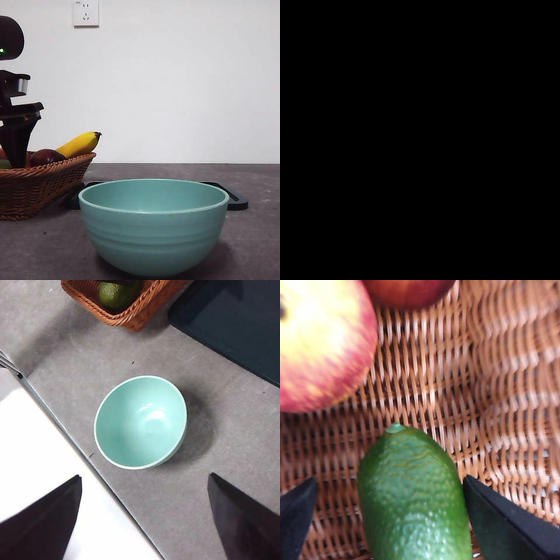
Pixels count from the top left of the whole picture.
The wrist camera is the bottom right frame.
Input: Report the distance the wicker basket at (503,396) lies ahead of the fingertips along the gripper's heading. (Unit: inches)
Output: 1.6 inches
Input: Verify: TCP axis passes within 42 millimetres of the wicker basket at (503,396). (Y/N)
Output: N
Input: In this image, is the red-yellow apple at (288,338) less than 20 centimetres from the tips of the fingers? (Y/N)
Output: Y
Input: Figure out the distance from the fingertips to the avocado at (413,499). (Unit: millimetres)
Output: 18 millimetres
